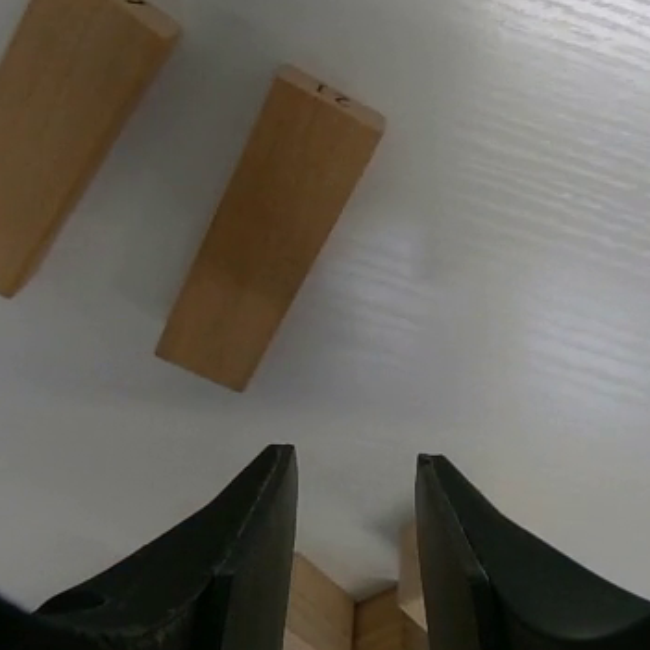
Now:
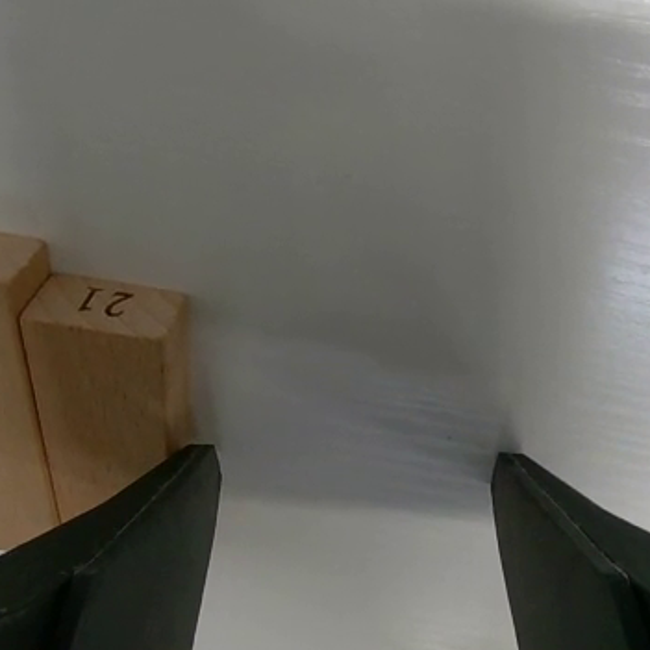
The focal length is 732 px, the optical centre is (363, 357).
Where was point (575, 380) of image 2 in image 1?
[490, 117]
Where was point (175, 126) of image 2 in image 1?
out of view
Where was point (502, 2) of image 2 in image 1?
out of view
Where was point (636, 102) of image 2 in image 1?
out of view
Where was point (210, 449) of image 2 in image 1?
on the gripper
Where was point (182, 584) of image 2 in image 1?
on the gripper
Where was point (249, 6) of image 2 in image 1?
out of view
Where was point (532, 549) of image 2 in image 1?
on the gripper
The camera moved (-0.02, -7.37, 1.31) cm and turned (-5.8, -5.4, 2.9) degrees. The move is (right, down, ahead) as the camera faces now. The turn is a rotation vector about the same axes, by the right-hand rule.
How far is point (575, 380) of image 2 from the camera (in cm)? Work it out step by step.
Same point in image 1: (490, 117)
Lens distortion: small
With the camera's turn undone = (490, 117) rotated by (5.8, 5.4, -2.9) degrees = (554, 17)
Disparity in y = 17 − 380 = -363 px
Pixels from centre = 17 − 357 = -340 px
Depth = (focal length × move down − pixels from centre × move ahead) ÷ disparity = (732 × (-7.37) − (-340) × 1.31) ÷ (-363) = (-5394.84 − (-445.4)) ÷ (-363) = -4949.44 ÷ (-363) = 13.6 cm
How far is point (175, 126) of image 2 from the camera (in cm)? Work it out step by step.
Same point in image 1: out of view, so can't triangulate
Depth by eye ≈ 11.2 cm
